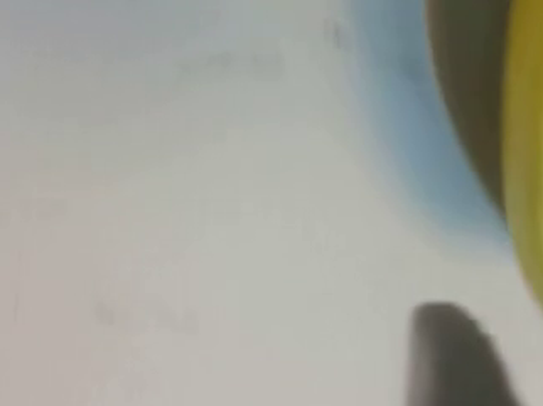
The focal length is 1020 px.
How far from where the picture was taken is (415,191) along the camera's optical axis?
0.25m

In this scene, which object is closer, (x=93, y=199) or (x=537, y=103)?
(x=537, y=103)

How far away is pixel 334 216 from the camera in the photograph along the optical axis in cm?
25.2

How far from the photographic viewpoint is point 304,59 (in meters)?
0.25

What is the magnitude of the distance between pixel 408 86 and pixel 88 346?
102 mm

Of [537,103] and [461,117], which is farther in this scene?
[461,117]

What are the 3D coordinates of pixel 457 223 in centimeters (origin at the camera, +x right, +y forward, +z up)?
(4.5, 24.9, -0.5)

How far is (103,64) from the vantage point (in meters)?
0.26

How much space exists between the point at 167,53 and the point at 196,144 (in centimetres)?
2.4

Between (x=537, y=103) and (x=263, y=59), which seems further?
(x=263, y=59)

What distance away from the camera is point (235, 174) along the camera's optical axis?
254 mm

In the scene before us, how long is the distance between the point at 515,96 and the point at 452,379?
0.12 m

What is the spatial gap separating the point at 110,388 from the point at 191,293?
3.1cm

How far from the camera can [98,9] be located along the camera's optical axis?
0.845 feet

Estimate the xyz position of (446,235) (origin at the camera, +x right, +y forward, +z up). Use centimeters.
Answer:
(4.2, 24.9, -0.8)

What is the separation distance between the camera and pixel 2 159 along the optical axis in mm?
262

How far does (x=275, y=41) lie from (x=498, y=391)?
170 millimetres

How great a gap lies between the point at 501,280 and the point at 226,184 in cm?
7.0

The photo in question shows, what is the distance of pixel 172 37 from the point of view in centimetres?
25.5

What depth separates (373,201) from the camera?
251 mm

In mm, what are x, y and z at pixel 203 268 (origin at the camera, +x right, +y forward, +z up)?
(-17, 254, -16)
